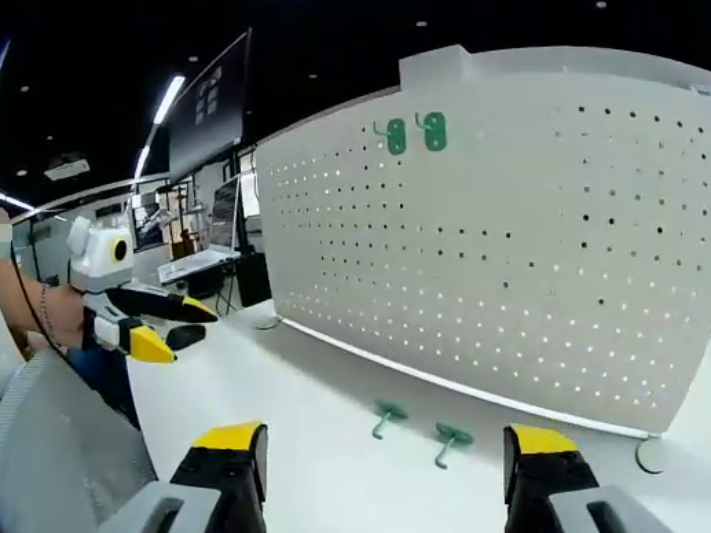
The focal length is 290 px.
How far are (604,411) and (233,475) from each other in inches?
13.83

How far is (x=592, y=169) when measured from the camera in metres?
0.184

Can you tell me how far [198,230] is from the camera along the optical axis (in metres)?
4.206

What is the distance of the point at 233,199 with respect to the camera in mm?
864

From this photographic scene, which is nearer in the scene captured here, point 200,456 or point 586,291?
point 200,456

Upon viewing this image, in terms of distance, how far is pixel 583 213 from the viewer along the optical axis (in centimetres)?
20.0

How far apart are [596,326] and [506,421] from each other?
0.485ft

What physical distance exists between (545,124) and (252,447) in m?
0.311

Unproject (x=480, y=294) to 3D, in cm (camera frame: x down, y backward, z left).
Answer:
(2.9, -29.2, -13.4)

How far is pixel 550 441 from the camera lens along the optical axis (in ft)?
0.221

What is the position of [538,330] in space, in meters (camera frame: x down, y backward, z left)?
(0.063, -0.252, -0.188)

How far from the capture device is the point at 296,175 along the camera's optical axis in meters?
0.464

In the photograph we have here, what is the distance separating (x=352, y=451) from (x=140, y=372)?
434 millimetres

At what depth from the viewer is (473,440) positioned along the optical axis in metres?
0.249

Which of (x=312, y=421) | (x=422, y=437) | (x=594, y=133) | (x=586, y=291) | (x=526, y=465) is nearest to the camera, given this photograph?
(x=526, y=465)

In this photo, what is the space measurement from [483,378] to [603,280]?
184mm

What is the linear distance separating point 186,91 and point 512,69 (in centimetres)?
266.2

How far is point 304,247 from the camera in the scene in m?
0.491

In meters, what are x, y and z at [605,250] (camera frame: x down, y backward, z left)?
(-0.021, -0.190, -0.223)

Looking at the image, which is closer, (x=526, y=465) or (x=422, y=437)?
(x=526, y=465)

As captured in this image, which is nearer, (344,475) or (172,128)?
(344,475)

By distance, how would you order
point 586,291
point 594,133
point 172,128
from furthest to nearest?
point 172,128 > point 586,291 > point 594,133

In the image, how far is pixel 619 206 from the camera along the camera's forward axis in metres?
0.173
